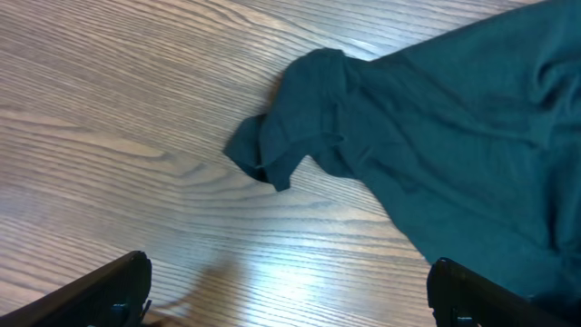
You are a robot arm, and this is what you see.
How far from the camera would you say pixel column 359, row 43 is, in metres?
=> 0.292 metres
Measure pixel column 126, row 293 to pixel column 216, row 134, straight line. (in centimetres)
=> 23.5 centimetres
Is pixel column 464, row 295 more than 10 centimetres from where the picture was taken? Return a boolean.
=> false
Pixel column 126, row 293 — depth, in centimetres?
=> 8.3 centimetres
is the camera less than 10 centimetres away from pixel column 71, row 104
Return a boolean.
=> false
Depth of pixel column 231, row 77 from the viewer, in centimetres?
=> 29.6 centimetres
